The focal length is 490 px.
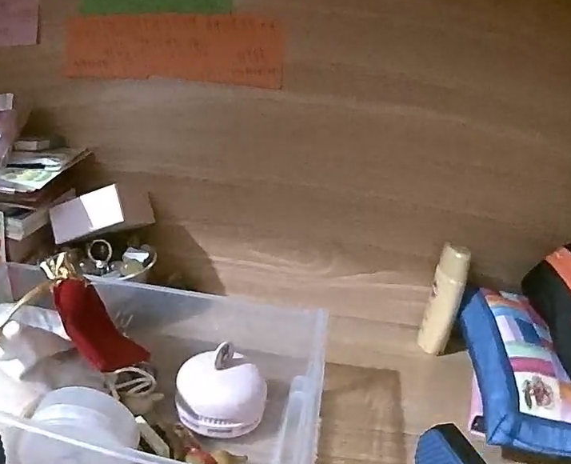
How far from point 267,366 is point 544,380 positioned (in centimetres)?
20.5

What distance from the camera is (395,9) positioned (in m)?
0.384

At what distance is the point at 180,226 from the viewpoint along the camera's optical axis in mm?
469

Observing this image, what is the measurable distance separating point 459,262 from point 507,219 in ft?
0.261

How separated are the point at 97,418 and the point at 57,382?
0.156 feet

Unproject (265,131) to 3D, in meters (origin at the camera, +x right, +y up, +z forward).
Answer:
(-0.017, 0.089, 0.434)

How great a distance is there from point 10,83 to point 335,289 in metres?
0.388

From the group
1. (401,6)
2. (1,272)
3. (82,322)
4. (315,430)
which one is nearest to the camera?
(315,430)

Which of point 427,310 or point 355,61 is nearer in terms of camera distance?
point 355,61

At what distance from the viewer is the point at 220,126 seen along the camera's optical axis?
17.15 inches

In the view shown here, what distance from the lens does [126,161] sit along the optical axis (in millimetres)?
452

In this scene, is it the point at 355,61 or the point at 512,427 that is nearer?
the point at 512,427

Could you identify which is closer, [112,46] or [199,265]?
[112,46]

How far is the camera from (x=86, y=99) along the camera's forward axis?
435 millimetres

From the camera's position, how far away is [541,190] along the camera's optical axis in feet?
1.377

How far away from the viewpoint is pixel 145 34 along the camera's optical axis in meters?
0.411

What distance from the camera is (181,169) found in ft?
1.481

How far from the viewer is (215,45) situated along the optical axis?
0.410 metres

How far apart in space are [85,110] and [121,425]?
0.321 meters

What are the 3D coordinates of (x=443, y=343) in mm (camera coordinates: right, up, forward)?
(147, -98, 429)

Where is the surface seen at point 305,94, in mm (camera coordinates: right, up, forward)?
(19, 119, 420)

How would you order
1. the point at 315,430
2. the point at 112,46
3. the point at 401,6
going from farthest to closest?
the point at 112,46 → the point at 401,6 → the point at 315,430

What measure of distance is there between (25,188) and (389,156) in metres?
0.307
